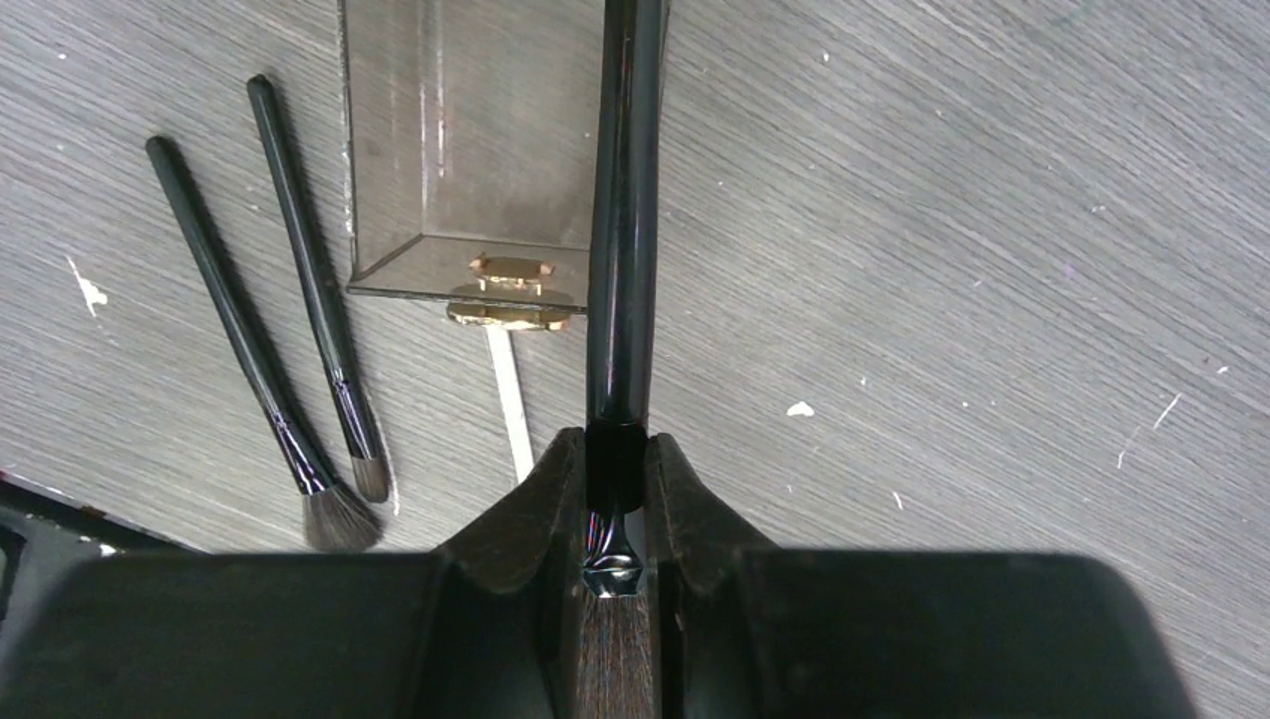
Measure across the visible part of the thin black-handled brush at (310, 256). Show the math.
Physical span ≈ 16.3 cm
Endpoints: (260, 75), (378, 500)
Span in pixels = √((378 − 260)² + (500 − 75)²) = 441 px
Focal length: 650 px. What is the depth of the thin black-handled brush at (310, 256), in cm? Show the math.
Distance from the camera = focal length × physical span / span in pixels = 650 × 16.3 / 441 = 24.0 cm
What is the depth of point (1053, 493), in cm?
28.2
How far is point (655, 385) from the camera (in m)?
0.26
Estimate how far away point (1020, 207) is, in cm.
23.5
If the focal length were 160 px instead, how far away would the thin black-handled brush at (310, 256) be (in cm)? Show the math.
Distance from the camera = focal length × physical span / span in pixels = 160 × 16.3 / 441 = 5.9 cm
